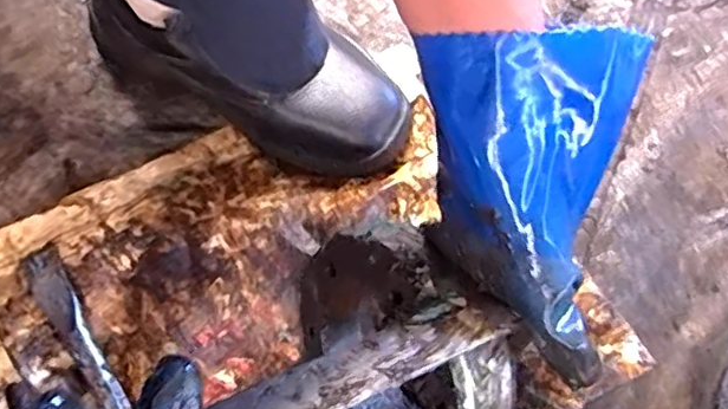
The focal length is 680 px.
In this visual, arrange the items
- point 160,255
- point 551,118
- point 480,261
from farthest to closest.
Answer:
point 160,255 → point 480,261 → point 551,118

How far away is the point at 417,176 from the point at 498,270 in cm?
17.2

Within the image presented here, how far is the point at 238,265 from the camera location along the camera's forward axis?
1.633 feet

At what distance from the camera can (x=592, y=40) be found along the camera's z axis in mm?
322

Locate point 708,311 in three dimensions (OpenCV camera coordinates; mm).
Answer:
(263, 81, 507)

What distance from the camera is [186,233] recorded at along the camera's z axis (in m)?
0.512

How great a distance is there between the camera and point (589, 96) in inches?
13.25

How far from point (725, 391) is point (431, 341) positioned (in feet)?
0.815

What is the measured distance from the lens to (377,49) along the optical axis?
1.895 feet

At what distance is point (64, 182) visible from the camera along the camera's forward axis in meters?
0.543

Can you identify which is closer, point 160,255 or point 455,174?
point 455,174

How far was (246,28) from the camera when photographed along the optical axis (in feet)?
1.151

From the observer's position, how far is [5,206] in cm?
53.7

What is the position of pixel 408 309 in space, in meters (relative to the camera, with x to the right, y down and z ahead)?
(0.025, 0.058, 0.374)

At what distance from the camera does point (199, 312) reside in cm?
49.1

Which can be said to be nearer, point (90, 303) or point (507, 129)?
point (507, 129)

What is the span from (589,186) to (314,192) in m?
0.233

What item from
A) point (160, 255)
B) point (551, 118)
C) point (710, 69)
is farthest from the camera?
point (710, 69)

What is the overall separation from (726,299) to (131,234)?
0.452 m

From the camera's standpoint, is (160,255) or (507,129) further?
(160,255)

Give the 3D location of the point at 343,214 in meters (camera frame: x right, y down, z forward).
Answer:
(-0.015, 0.008, 0.509)

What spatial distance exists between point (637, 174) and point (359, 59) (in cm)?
23.5

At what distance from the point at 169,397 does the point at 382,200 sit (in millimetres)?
247
